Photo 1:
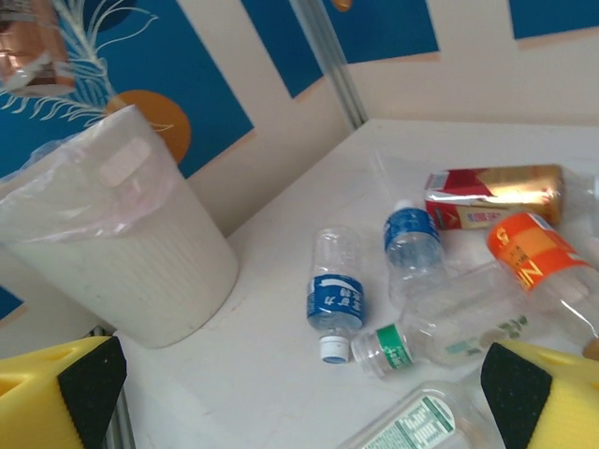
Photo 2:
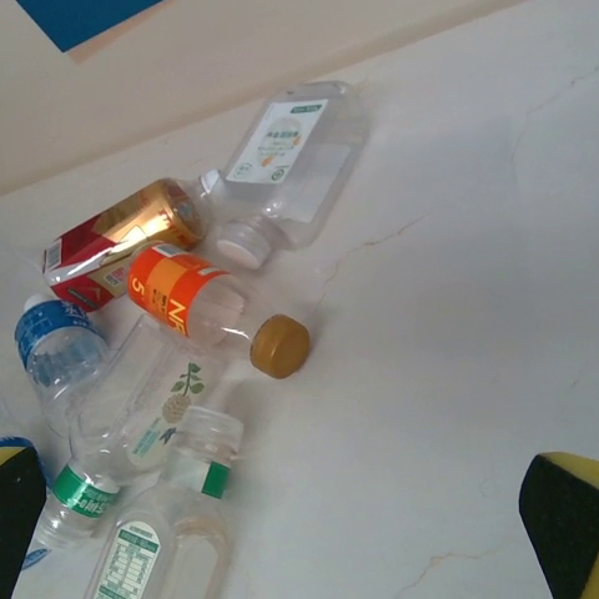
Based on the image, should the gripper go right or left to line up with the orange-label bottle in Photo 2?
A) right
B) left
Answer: B
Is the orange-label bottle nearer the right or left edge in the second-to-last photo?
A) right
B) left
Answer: A
